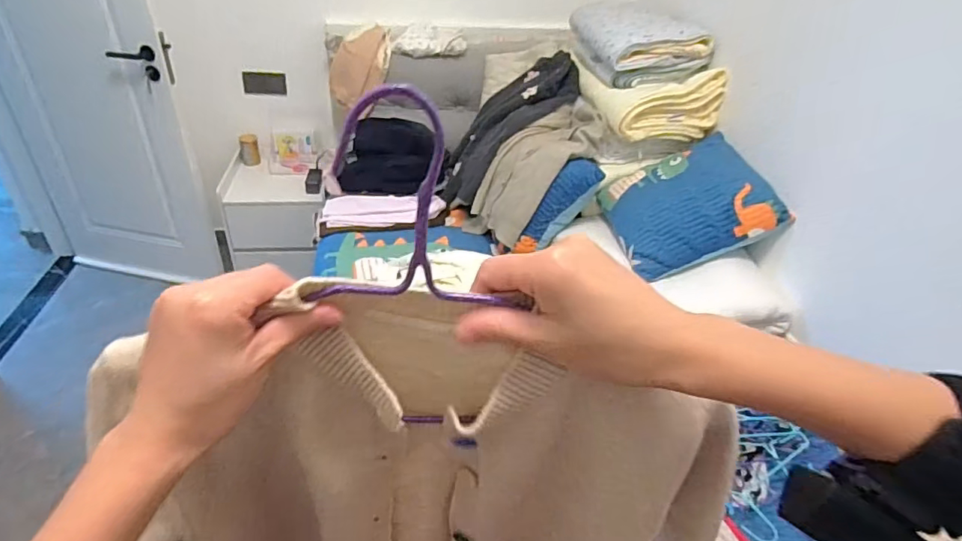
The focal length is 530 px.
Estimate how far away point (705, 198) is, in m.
1.396
